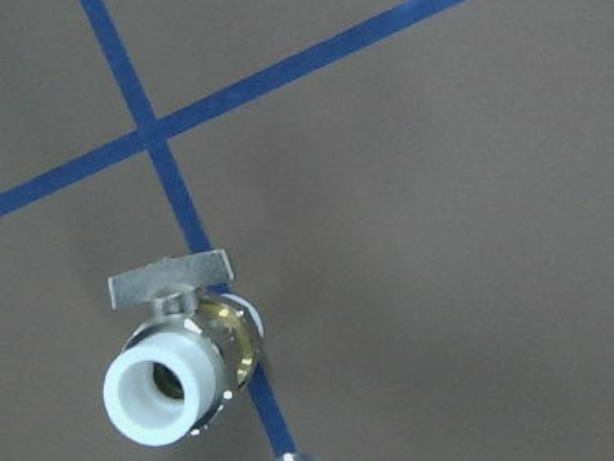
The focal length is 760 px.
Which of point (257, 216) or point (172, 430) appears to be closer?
point (172, 430)

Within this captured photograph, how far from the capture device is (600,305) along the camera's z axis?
12.30 inches

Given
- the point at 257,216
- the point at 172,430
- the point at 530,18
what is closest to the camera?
the point at 172,430

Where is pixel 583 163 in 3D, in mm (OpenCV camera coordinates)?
(109, -27, 308)

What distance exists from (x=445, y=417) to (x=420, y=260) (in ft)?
0.215

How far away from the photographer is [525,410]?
32.1cm

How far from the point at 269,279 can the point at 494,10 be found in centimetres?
14.5

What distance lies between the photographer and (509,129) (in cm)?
31.0

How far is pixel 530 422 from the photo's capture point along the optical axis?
0.321 metres

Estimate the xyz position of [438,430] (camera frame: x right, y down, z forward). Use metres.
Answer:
(0.054, 0.083, 0.327)

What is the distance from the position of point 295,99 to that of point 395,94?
42mm

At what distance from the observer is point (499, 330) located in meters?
0.319

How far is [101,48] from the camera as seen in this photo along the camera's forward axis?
333 millimetres

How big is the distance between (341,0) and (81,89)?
123 mm

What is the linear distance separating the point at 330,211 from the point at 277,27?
0.269 feet

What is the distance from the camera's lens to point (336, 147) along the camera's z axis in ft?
1.055

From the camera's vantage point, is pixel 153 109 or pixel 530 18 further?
pixel 153 109

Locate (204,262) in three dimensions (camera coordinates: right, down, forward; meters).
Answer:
(-0.038, 0.012, 0.283)

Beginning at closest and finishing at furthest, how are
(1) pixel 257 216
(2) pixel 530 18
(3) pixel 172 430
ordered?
(3) pixel 172 430, (2) pixel 530 18, (1) pixel 257 216

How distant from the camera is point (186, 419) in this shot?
0.245 meters

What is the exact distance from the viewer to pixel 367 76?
12.45 inches

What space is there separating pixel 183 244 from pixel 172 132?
0.050 meters

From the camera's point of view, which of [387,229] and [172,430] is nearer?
[172,430]
